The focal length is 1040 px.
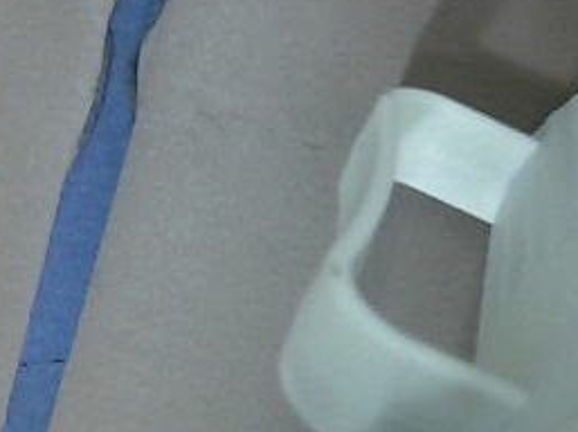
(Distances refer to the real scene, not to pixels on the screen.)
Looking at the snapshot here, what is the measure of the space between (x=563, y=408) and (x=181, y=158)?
0.383 ft

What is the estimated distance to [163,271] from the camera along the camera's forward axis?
22.2cm

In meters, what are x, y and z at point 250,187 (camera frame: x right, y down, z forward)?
(-0.007, -0.006, 0.208)

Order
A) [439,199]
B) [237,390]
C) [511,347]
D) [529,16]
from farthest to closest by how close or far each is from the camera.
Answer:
[237,390] → [439,199] → [529,16] → [511,347]

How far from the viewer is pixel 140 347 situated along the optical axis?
9.18 inches

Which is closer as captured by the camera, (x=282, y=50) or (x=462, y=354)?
(x=282, y=50)

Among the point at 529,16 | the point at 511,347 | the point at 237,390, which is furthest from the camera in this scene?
the point at 237,390

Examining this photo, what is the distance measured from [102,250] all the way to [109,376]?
33 millimetres

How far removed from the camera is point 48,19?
0.200 metres

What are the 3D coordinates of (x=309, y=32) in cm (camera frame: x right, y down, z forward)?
(0.4, -3.3, 19.0)

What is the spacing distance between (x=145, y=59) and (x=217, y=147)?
0.021 metres

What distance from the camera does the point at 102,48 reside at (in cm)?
20.0

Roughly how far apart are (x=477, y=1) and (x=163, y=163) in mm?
70

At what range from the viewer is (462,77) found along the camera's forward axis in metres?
0.189

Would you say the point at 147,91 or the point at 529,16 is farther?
the point at 147,91

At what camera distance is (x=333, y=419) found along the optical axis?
125 mm

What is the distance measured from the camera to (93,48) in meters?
0.201

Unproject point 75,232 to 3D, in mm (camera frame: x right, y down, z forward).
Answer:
(-43, 3, 222)

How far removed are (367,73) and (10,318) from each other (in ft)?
0.322

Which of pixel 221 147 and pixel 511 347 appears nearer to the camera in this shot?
pixel 511 347

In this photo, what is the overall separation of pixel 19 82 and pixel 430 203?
81 mm

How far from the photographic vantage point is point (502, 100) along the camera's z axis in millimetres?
189

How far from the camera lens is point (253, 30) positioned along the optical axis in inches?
7.58
